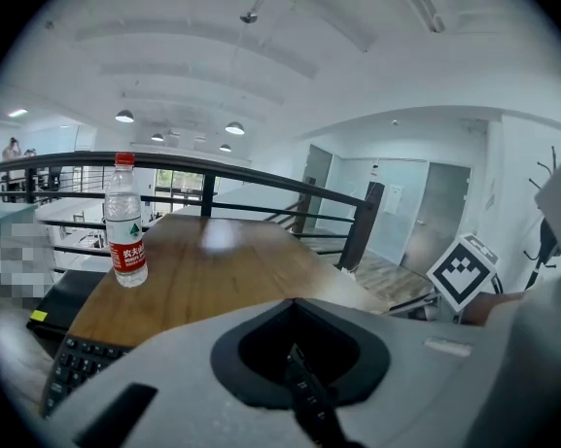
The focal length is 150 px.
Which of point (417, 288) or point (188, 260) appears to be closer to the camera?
point (188, 260)

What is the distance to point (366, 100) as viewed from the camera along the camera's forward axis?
150.0 cm

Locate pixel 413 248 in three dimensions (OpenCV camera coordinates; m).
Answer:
(2.845, 0.504, 2.432)

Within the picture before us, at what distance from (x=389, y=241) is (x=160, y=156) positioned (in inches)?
156.93

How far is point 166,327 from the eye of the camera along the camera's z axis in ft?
0.504

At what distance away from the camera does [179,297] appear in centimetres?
21.4

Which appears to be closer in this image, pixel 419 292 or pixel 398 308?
pixel 398 308

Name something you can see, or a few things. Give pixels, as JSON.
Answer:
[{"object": "bottle", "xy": [124, 224]}]

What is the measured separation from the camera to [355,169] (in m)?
3.862

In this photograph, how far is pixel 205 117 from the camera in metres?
4.185

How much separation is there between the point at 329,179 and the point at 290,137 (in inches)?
69.56

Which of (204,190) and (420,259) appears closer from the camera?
(204,190)

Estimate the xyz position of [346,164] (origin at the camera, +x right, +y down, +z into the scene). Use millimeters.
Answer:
(2029, -1866, 4147)

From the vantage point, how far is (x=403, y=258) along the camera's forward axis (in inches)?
103.18

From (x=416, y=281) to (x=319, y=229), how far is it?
288.9 cm

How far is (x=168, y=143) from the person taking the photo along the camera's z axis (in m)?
4.683

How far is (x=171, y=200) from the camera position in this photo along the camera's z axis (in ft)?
2.400

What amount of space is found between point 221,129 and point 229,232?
232.33 inches
